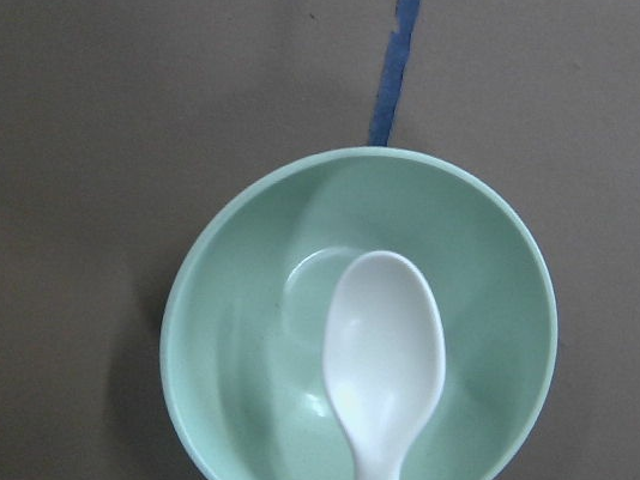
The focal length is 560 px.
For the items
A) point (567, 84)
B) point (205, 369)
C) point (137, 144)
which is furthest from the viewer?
point (567, 84)

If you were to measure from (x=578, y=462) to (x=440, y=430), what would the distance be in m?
0.095

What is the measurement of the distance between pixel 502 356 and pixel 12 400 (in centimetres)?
19.4

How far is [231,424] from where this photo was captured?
20.4 centimetres

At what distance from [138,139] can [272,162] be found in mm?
53

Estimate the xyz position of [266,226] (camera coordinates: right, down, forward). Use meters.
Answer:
(-0.019, -0.005, 0.200)

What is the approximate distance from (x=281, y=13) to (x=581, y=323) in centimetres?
19.1

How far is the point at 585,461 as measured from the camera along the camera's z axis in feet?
0.873

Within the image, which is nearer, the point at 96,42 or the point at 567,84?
the point at 96,42

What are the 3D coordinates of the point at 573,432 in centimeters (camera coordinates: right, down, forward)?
(12.1, 9.2, 26.3)

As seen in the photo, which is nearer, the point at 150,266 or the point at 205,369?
the point at 205,369

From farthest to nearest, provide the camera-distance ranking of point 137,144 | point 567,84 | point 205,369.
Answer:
point 567,84
point 137,144
point 205,369

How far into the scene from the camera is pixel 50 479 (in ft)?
0.761

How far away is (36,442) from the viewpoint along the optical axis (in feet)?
0.752

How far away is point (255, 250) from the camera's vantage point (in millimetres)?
209

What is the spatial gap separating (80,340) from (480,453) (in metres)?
0.161

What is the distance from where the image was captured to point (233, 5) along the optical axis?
0.713 feet

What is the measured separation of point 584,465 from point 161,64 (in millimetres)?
263

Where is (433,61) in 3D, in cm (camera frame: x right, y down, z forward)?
(4.7, -7.4, 23.1)

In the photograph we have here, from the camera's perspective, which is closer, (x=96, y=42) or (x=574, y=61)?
(x=96, y=42)

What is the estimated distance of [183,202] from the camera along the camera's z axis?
0.737 ft

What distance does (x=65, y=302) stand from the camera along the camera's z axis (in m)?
0.223

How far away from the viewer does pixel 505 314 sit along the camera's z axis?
0.681 feet
